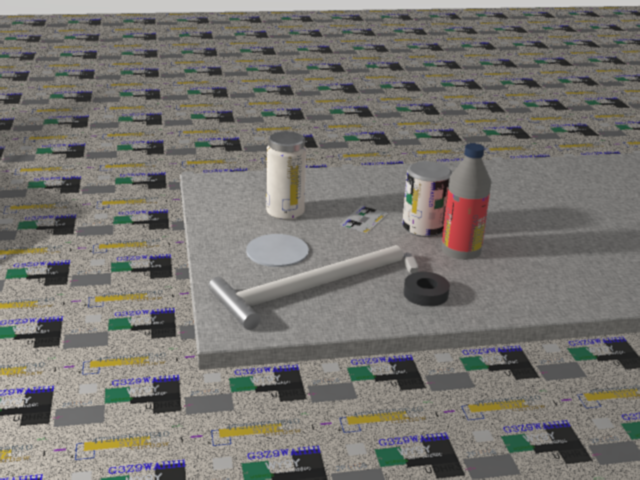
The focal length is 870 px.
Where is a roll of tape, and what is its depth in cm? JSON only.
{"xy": [432, 290], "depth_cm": 127.9}
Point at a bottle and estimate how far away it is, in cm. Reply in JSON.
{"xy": [467, 206], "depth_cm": 135.1}
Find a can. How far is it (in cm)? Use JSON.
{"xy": [426, 198], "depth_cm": 142.0}
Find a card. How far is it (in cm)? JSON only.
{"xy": [364, 219], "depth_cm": 150.6}
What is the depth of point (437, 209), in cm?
143.2
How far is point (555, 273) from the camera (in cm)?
137.0
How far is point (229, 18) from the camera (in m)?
5.522
